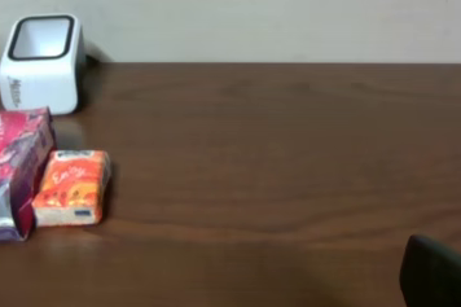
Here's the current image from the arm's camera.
Tell the distance of the fingers tips to the orange bar wrapper near (77, 174). (in inches) Leave out the unit.
10.4
